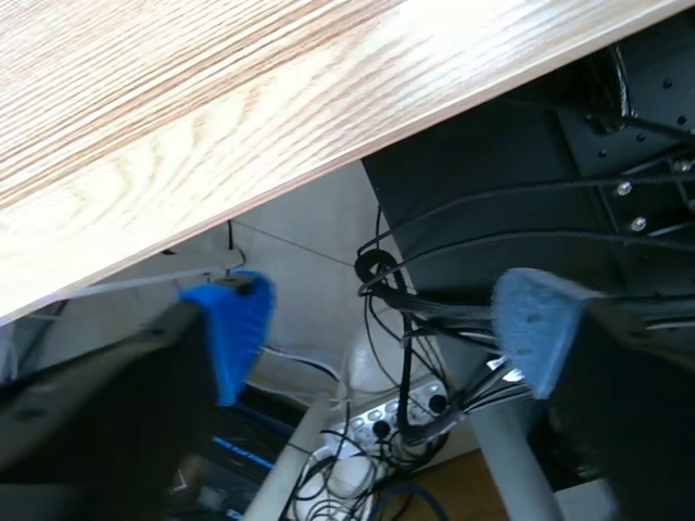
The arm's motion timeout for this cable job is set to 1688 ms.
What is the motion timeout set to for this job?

1688 ms

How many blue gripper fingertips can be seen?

Two blue fingertips can be seen.

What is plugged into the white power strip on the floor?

Black plugs with black cables are plugged into the white power strip.

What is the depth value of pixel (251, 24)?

Around 0.145 m

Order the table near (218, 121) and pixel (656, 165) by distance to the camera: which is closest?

The table near (218, 121)

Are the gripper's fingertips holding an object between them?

No, there is nothing held between the fingertips.

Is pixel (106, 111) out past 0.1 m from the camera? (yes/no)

Yes

